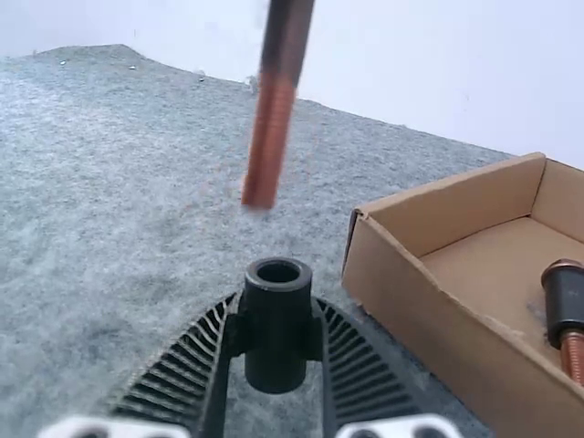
6 inches: is the black sleeve seen at <276, 338> farther than that from the camera?
No.
What is the depth value of the spot at <213, 58> (inches)?
Roughly 20.2 inches.
How far away does the spot at <507, 35> sit from the point where this was shot (inches)?
Roughly 13.1 inches.
